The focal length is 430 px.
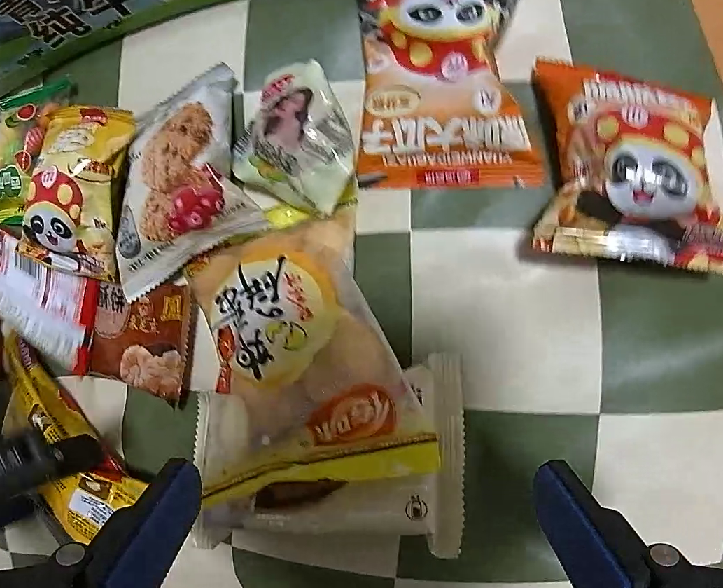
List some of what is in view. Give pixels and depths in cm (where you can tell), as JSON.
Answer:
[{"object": "yellow band", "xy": [327, 462]}, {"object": "yellow packet", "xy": [47, 420]}, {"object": "green-and-white checked cloth", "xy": [579, 357], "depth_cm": 15.0}]

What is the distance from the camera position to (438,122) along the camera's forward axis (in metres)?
0.166

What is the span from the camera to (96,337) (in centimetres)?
18.6

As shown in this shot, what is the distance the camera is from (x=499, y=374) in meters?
0.154

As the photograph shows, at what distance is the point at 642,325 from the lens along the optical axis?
14.7cm

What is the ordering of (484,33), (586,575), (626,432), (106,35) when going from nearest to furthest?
(586,575), (626,432), (484,33), (106,35)

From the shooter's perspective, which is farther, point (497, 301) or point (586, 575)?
point (497, 301)

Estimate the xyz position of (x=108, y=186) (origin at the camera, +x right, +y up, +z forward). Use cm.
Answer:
(-12.3, 5.6, 18.1)

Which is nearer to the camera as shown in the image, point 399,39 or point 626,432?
point 626,432

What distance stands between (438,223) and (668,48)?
0.160 m

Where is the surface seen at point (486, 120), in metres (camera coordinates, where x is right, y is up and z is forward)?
(0.050, 0.072, 0.162)

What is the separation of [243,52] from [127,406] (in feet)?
0.612

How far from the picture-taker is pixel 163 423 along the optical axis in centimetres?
18.2

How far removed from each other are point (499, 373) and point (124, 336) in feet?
0.549

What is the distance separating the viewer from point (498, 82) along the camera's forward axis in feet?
0.533

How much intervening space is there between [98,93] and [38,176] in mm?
69

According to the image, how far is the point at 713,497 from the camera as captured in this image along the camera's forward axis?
12.5 centimetres

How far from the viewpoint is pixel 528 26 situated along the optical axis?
0.166 metres
